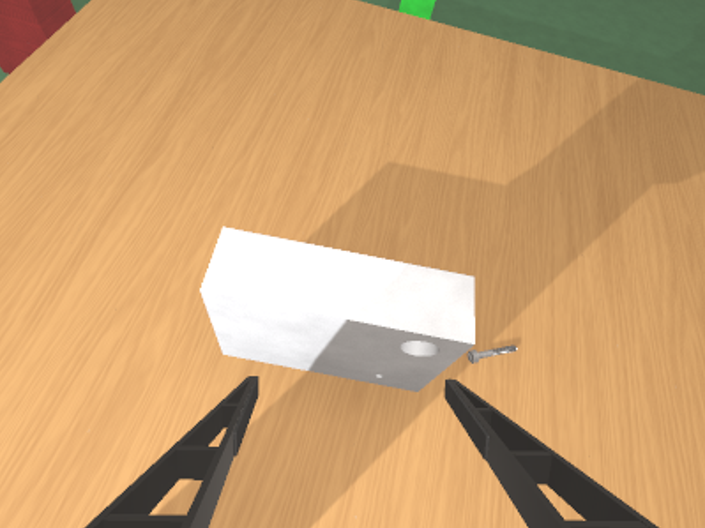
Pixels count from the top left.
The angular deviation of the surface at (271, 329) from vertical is 0°.
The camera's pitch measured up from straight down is 34°.
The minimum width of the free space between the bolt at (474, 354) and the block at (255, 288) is 3 cm.
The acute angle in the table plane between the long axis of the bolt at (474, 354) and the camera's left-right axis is 15°.
